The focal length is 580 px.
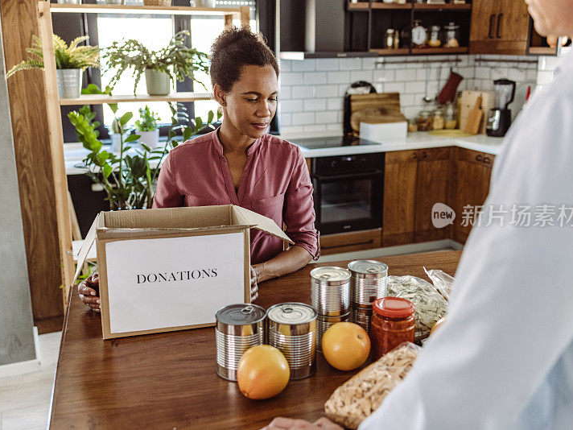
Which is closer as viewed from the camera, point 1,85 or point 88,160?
point 1,85

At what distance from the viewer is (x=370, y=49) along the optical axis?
4787 millimetres

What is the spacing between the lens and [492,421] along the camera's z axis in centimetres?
64

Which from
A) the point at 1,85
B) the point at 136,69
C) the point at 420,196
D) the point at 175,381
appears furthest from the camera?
the point at 420,196

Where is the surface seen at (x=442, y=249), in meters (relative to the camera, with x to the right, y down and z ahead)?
(1.38, 0.30, 5.16)

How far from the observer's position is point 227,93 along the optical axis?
2.14 m

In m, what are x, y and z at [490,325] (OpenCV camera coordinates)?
(0.21, 0.12, 0.61)

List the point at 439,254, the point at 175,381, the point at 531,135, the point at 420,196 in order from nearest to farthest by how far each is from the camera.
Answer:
the point at 531,135, the point at 175,381, the point at 439,254, the point at 420,196

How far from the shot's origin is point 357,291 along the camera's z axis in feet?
4.34

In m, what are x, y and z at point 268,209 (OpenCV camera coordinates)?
(-0.07, -0.02, 2.11)

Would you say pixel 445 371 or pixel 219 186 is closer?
pixel 445 371

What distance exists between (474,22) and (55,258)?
3861 millimetres

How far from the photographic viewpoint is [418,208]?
16.0 feet

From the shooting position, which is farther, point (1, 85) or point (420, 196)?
point (420, 196)

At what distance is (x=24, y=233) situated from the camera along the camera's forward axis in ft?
11.3

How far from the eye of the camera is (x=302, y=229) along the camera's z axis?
82.1 inches

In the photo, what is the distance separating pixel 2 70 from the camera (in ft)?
9.05

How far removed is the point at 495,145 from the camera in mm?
4472

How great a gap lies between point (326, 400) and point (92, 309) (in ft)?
2.36

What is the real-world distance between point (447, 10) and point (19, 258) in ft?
12.9

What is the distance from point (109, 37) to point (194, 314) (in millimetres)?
3344

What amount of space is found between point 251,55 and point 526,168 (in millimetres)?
1608

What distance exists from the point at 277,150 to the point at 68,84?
4.98 ft
